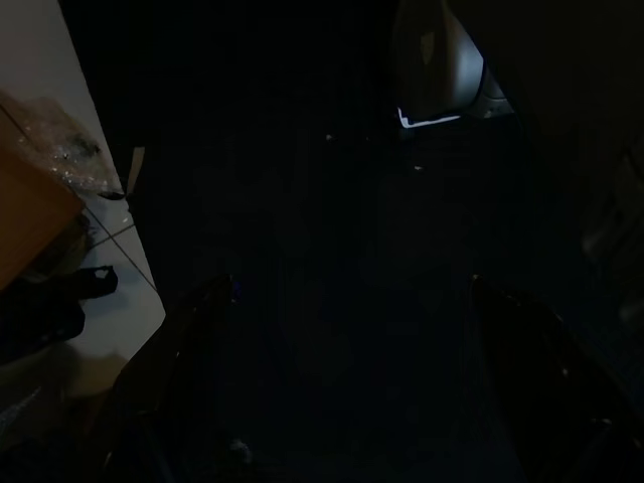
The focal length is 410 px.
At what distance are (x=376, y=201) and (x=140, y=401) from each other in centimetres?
62.2

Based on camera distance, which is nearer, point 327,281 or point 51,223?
point 51,223

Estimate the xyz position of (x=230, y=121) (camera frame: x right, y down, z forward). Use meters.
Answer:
(-0.142, -0.175, 0.623)

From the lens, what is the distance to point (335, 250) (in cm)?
71.0

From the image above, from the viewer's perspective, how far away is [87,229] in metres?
0.696

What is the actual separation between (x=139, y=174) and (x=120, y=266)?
187 millimetres

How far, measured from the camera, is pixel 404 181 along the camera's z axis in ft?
2.155

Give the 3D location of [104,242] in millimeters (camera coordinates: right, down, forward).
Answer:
(-385, 9, 717)

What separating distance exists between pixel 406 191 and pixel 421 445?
23.99 inches

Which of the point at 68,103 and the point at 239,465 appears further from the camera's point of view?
the point at 239,465

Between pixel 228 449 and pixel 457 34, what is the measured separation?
99.1cm

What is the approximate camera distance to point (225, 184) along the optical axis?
2.185ft

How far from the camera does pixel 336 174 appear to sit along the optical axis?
0.655 m

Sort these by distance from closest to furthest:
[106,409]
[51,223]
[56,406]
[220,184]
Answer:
[106,409] → [51,223] → [220,184] → [56,406]

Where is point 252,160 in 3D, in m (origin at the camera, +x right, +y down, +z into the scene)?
(-0.115, -0.120, 0.648)

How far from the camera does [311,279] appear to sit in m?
0.735

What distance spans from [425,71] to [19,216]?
0.531m

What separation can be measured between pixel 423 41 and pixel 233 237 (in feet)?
1.636

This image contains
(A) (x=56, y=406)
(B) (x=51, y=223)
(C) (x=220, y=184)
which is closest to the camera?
(B) (x=51, y=223)

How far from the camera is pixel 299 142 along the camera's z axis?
63.6 centimetres

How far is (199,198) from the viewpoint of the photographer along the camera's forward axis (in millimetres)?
677

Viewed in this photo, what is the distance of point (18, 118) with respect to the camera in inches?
24.08

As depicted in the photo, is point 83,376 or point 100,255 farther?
point 83,376
